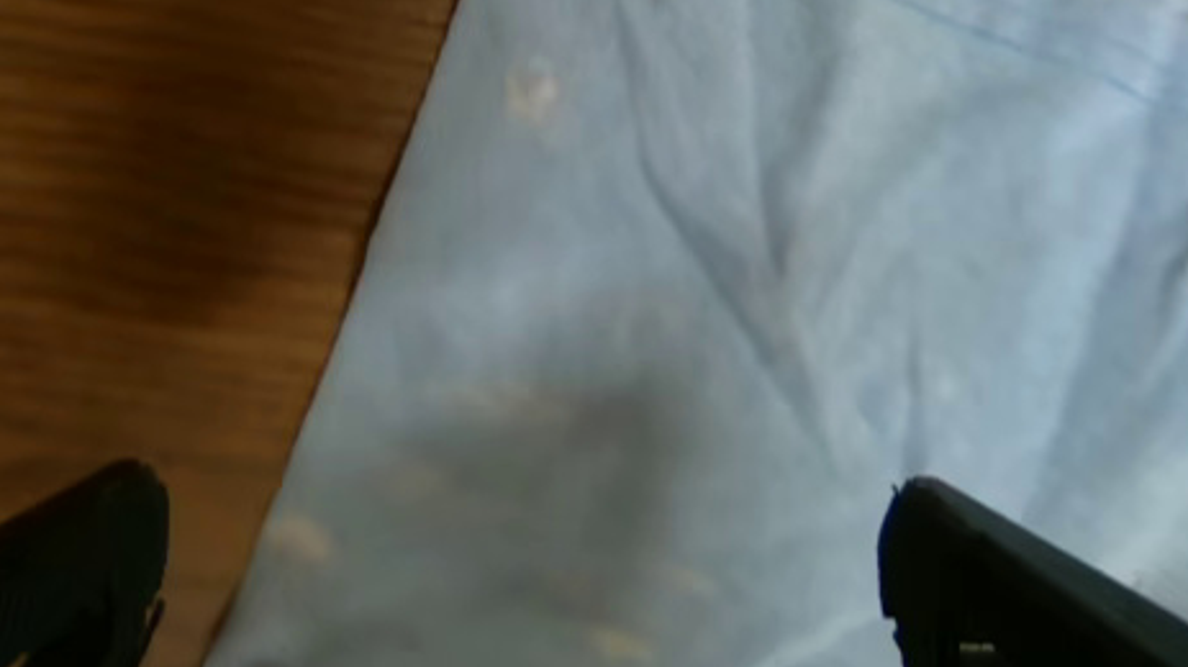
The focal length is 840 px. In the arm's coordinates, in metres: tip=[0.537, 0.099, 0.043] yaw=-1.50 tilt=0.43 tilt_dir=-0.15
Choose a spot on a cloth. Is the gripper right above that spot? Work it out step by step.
Cloth: at (868, 201)
Going straight down, the gripper lands at: (496, 394)
Offset right in the image: about 0.067 m
Offset up in the image: about 0.033 m
Image right, in the arm's axes = (cos(yaw), sin(yaw)) = (cos(-1.50), sin(-1.50)) = (0.071, -0.997)
Image up, in the arm's axes = (-sin(yaw), cos(yaw)) = (0.997, 0.071)
Move = offset right * image right + offset up * image up = 0.067 * (0.071, -0.997) + 0.033 * (0.997, 0.071) = (0.038, -0.064) m
Goal = tip + move = (0.537, 0.099) + (0.038, -0.064) = (0.575, 0.035) m
Distance to move = sqrt(0.038^2 + (-0.064)^2) = 0.074 m
Lined up (within 0.02 m)? 0.074 >= 0.02, so no
